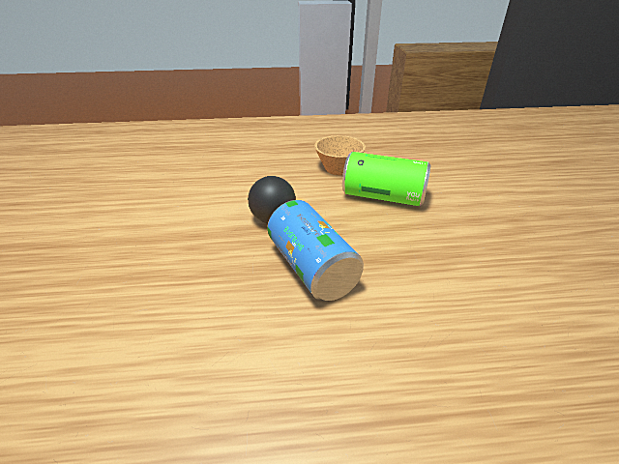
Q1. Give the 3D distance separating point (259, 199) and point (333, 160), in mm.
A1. 177 millimeters

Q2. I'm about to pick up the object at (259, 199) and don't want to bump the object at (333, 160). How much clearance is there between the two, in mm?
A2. 109 millimeters

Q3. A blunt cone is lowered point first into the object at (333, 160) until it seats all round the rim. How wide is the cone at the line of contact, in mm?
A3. 78 millimeters

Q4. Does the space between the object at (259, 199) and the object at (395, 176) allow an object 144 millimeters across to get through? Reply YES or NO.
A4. NO

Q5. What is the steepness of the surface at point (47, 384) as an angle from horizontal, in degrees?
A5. 0 degrees

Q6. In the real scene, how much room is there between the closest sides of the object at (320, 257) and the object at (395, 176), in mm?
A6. 96 millimeters

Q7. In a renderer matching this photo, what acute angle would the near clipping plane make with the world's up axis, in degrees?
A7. 38 degrees

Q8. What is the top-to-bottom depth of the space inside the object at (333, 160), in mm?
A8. 38 millimeters

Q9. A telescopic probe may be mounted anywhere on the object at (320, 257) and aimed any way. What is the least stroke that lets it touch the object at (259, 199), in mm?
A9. 23 millimeters

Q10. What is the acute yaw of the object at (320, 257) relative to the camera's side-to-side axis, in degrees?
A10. 61 degrees

